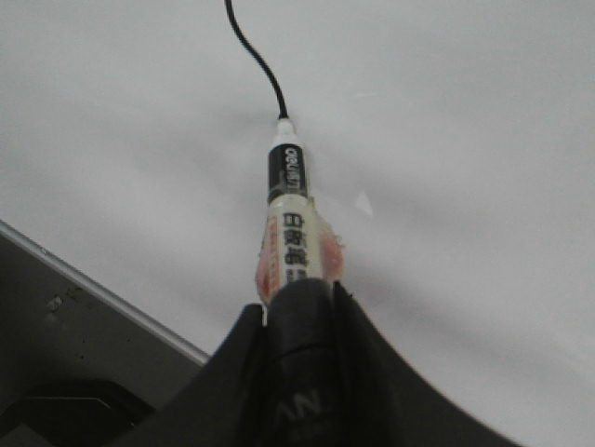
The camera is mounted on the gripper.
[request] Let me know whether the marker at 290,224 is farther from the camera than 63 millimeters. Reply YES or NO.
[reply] YES
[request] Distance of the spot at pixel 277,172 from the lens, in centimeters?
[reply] Roughly 17.8 centimeters from the viewpoint.
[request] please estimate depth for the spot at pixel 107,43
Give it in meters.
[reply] I'd estimate 0.235 meters.
